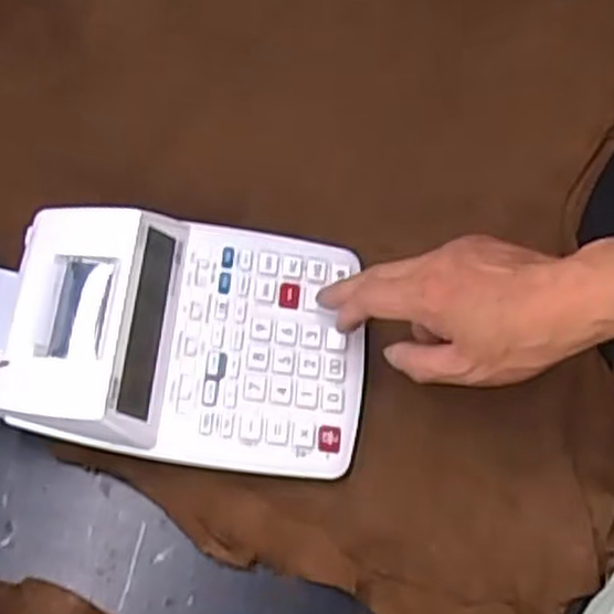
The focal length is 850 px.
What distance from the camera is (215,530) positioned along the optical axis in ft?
1.709

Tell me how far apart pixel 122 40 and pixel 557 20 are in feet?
1.236

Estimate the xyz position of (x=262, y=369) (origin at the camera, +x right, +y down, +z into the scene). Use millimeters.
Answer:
(-29, 39, 540)

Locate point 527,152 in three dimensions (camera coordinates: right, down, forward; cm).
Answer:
(17.1, -12.1, 67.3)

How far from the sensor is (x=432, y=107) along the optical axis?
2.248 ft

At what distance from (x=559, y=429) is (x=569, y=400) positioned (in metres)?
0.022

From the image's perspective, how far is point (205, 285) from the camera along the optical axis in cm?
55.7

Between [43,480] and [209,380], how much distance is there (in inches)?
4.78

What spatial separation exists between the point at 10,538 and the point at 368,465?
0.732ft

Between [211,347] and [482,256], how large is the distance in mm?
177

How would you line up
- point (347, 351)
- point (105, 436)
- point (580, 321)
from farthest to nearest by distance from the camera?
point (347, 351)
point (105, 436)
point (580, 321)

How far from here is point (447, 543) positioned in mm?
538

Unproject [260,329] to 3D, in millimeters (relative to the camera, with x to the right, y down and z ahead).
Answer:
(-31, 14, 551)

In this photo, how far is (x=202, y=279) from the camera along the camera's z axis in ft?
1.829

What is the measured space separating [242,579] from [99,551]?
0.087 metres

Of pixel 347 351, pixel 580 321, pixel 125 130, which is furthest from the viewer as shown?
pixel 125 130

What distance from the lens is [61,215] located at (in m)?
0.544

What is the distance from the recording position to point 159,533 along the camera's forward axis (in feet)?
1.717

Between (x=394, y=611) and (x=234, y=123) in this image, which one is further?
(x=234, y=123)

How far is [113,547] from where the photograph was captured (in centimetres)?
51.7

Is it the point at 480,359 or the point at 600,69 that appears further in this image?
the point at 600,69

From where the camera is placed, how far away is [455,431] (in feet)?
1.850

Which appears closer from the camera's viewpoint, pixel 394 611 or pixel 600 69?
pixel 394 611
